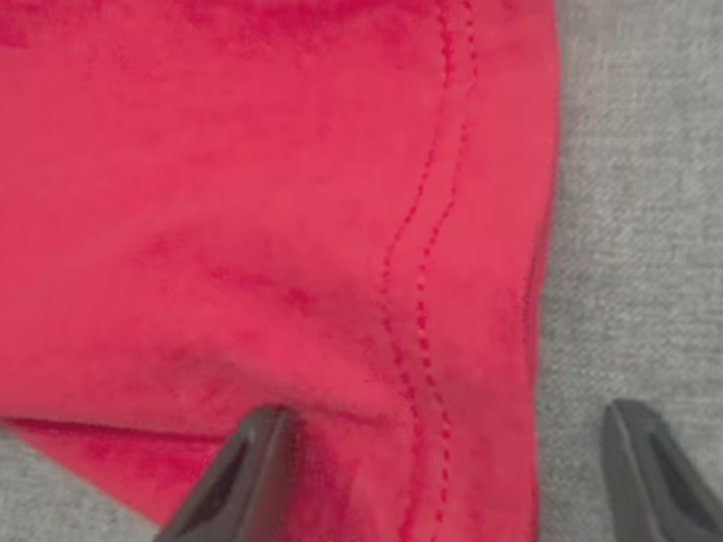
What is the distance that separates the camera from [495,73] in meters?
0.121

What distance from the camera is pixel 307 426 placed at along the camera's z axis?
0.113 m

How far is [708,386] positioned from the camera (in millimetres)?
98

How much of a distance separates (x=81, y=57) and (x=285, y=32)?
0.130ft

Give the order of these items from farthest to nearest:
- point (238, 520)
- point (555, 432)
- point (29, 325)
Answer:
point (29, 325)
point (555, 432)
point (238, 520)

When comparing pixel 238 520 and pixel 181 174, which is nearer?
pixel 238 520

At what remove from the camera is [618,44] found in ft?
0.389

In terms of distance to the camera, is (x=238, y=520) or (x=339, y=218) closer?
(x=238, y=520)

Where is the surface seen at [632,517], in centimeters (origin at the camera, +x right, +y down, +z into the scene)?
(3.1, 2.8, 8.5)

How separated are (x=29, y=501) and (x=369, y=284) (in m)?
0.073

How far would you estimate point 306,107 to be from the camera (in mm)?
130

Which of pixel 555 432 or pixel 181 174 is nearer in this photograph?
pixel 555 432

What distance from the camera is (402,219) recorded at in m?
0.115

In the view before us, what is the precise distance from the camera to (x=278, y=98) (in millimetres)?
133

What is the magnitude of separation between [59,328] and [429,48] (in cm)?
7.4

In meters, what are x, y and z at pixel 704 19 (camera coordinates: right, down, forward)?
(0.051, -0.037, 0.114)

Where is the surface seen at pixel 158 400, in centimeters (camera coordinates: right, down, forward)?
(-3.1, 2.0, 12.1)

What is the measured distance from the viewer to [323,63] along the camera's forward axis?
13.2 cm

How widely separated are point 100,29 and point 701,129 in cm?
10.4

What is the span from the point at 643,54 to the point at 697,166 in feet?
0.065

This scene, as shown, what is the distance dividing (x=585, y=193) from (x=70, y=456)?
3.67 inches

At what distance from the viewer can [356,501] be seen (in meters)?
0.109

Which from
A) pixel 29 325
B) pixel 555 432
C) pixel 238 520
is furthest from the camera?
pixel 29 325
